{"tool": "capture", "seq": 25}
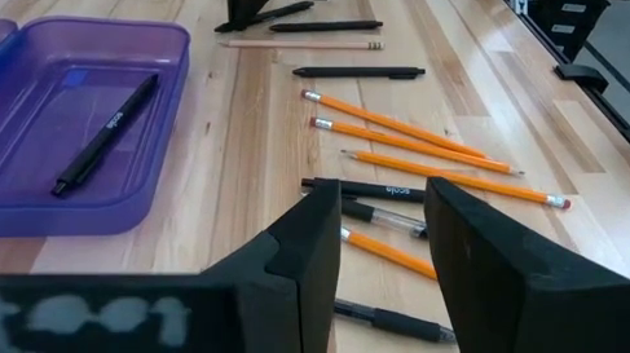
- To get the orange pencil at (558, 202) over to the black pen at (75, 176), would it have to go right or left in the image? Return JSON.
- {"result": "left"}
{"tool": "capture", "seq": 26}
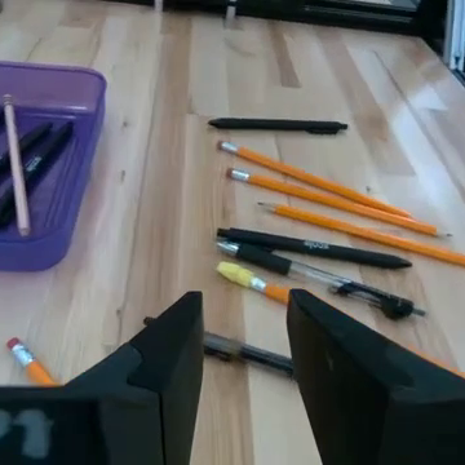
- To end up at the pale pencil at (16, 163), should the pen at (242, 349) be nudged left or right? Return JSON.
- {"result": "left"}
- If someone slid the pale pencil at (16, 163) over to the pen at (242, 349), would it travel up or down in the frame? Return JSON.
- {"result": "down"}
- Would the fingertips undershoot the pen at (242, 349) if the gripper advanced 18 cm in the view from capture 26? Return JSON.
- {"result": false}
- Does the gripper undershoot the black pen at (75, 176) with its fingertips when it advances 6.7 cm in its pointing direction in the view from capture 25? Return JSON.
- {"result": true}
